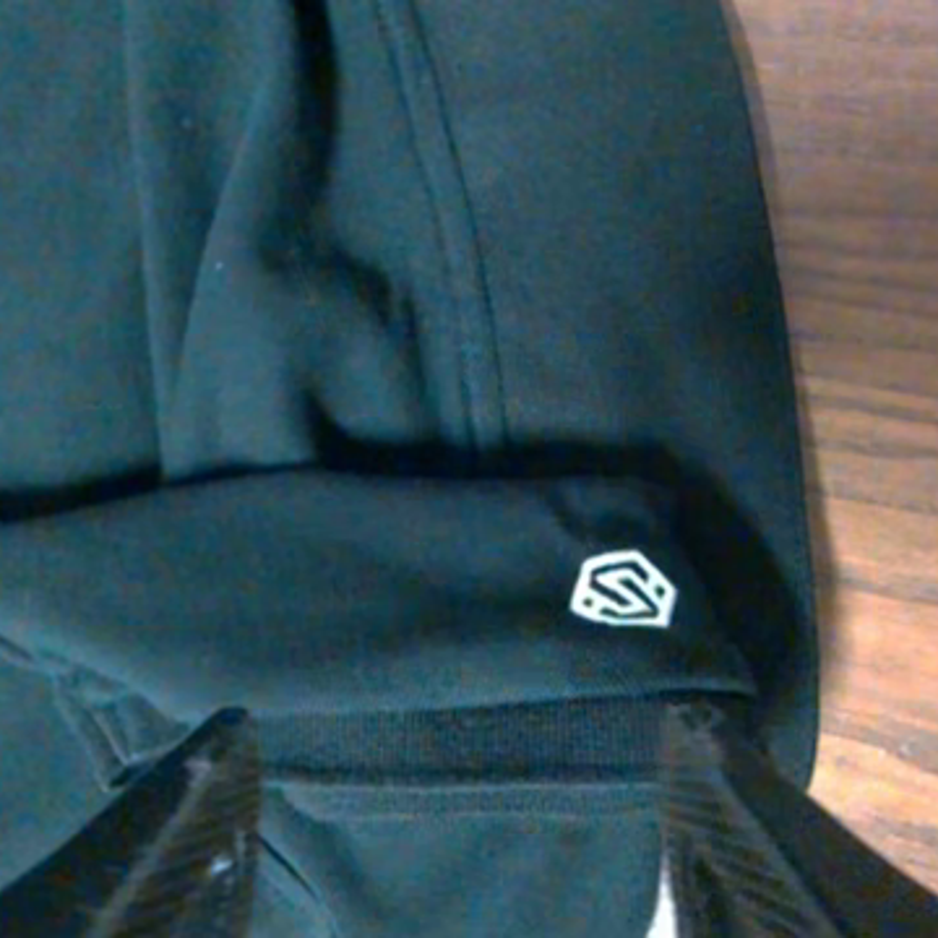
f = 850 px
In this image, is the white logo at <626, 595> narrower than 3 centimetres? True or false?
True.

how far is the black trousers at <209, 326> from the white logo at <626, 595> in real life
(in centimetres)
10.6 centimetres.

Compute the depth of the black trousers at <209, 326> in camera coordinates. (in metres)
0.187 metres.

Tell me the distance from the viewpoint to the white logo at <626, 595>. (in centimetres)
16.1 centimetres.

